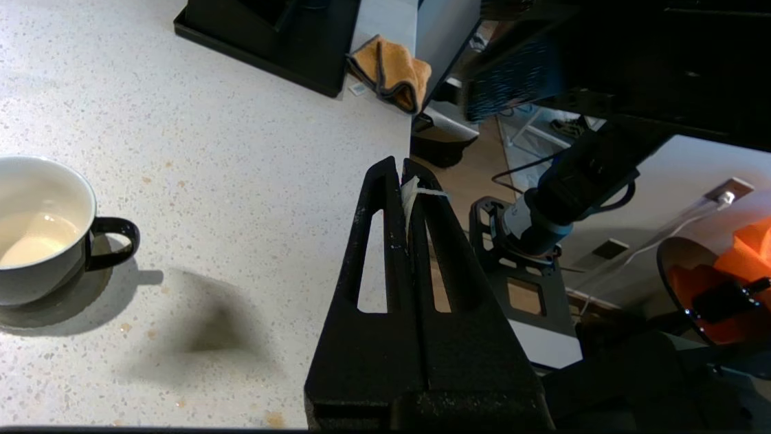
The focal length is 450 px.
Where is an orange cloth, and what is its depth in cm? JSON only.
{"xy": [391, 71], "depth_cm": 69.2}
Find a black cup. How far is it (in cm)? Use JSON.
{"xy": [10, 226], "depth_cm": 31.1}
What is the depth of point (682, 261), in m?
1.361
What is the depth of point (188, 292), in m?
0.396
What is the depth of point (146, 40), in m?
0.556
